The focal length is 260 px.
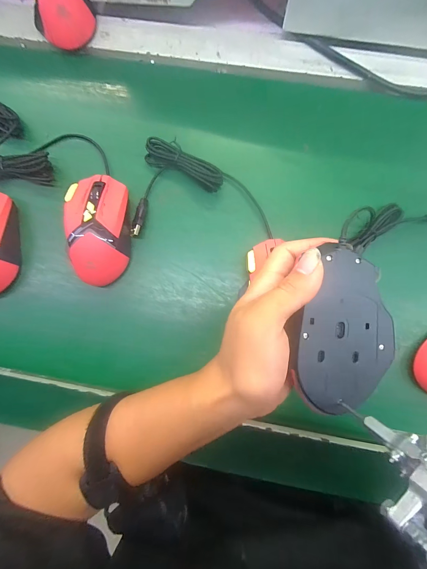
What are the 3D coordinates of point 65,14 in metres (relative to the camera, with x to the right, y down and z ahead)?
(-0.181, -0.332, 0.317)

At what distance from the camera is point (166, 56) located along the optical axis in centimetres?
33.5

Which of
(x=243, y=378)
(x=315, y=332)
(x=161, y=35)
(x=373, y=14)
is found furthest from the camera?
(x=161, y=35)

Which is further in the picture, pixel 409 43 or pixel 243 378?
pixel 409 43

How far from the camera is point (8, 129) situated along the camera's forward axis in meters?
0.331

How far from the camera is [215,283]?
0.298 m

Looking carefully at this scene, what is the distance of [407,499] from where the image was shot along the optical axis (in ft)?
0.385

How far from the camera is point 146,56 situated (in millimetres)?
340

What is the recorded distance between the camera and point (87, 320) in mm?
313

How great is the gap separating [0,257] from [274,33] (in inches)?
17.15

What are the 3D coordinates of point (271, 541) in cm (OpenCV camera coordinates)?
(6.2, 27.3, 27.5)

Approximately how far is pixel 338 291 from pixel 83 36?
0.447 metres

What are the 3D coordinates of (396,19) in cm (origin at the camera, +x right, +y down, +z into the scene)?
(20.2, -29.3, 28.6)

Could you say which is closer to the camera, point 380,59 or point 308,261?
point 308,261

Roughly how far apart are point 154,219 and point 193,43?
238 mm

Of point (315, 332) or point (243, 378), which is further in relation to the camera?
point (315, 332)

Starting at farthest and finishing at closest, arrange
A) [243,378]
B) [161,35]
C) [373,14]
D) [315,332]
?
[161,35]
[373,14]
[315,332]
[243,378]

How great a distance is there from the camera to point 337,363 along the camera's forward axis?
7.00 inches

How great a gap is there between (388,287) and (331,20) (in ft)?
1.032

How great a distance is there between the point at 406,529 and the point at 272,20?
49.9 centimetres

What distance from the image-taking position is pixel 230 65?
1.089 ft

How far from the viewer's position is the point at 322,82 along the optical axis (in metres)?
0.321

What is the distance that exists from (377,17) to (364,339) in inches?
14.23
